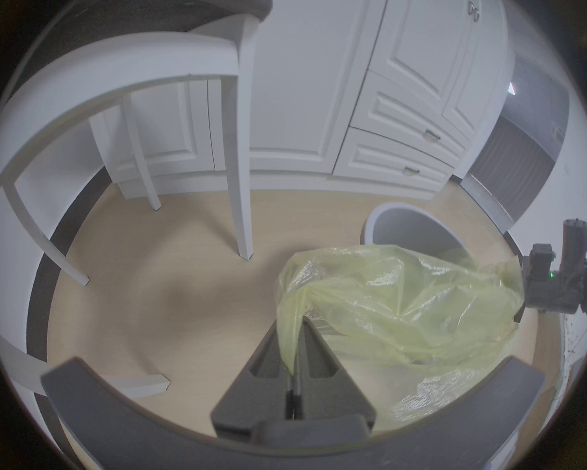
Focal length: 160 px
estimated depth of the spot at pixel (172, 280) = 12 in
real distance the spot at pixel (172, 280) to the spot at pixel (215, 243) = 6 in
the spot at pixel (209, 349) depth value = 9 in
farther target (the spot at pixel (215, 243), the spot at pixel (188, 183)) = The spot at pixel (188, 183)
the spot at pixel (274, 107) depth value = 14 in
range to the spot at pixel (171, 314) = 10 in
